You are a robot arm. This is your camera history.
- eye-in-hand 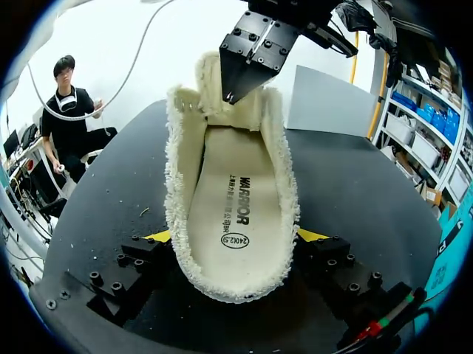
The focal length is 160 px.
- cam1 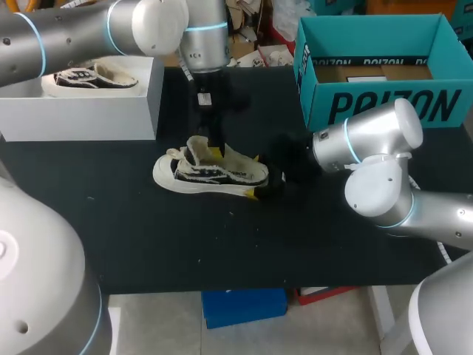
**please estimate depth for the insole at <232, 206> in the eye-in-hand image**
110 mm

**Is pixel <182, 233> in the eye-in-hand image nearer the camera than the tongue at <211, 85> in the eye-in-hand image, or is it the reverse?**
Pixel <182, 233> in the eye-in-hand image

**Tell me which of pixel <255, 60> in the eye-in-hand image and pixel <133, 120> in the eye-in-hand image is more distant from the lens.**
Pixel <133, 120> in the eye-in-hand image

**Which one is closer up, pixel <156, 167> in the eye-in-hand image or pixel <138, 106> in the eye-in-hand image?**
Pixel <156, 167> in the eye-in-hand image

